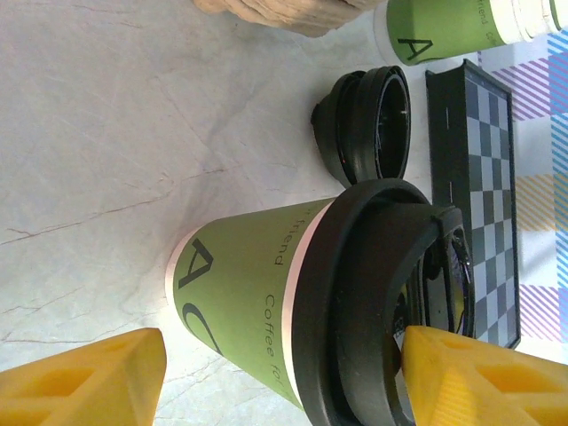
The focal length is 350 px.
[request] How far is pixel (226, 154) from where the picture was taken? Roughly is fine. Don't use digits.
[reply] twenty centimetres
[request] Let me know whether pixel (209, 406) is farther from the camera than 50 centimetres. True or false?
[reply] false
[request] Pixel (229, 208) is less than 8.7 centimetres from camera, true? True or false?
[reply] false
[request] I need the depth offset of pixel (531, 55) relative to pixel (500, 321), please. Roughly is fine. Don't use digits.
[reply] ten centimetres
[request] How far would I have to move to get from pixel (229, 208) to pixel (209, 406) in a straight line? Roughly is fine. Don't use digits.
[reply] eleven centimetres
